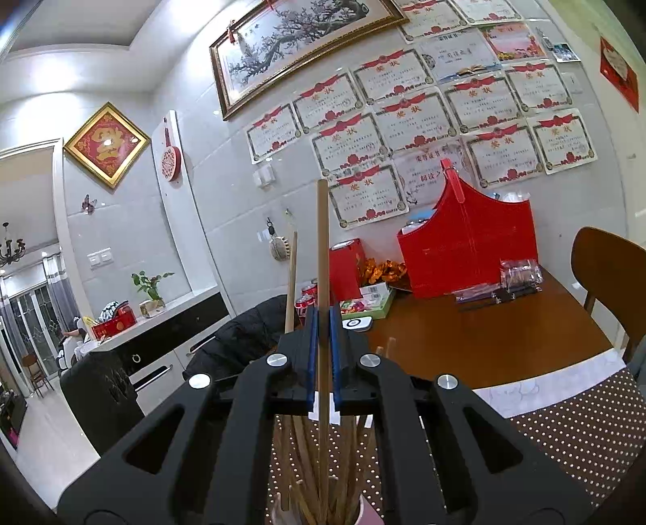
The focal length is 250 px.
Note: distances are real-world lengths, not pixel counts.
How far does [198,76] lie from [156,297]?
130.3cm

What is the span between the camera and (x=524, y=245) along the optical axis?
513mm

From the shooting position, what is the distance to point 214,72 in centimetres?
100.0

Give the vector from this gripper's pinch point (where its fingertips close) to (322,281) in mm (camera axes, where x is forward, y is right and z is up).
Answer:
(10, -2, 19)

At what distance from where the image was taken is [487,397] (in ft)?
0.841

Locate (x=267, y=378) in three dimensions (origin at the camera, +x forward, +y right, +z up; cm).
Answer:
(6.8, -1.7, -4.0)

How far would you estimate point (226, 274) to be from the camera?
4.391 feet

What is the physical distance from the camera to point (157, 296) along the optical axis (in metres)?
1.107

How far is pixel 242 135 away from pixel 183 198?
1.902 ft

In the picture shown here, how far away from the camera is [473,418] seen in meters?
0.048

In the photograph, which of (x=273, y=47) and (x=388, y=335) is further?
(x=273, y=47)

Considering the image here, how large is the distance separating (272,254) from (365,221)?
0.477 meters

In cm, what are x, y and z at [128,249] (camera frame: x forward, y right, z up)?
(115.4, -116.5, -0.2)

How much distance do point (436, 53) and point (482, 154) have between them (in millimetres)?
405

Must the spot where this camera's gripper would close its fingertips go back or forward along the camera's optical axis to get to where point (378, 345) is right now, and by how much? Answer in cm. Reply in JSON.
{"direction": "forward", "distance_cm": 41.2}

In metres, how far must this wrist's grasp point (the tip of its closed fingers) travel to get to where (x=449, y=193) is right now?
0.576

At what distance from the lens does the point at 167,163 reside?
1241 mm

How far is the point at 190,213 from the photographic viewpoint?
1332 millimetres

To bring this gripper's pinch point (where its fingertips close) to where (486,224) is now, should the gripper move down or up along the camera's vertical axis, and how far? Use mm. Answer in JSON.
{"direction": "up", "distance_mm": 101}

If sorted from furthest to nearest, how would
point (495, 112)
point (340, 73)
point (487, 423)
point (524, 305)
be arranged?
point (340, 73)
point (495, 112)
point (524, 305)
point (487, 423)

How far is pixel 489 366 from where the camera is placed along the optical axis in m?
0.317

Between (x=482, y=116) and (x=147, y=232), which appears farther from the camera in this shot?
(x=147, y=232)

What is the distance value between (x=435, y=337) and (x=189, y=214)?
4.616ft

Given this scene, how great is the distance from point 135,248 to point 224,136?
85.9 centimetres

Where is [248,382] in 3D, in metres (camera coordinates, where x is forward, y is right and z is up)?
(0.065, -0.023, -0.040)

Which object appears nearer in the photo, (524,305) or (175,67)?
(524,305)

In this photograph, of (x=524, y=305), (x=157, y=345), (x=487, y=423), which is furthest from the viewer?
(x=157, y=345)
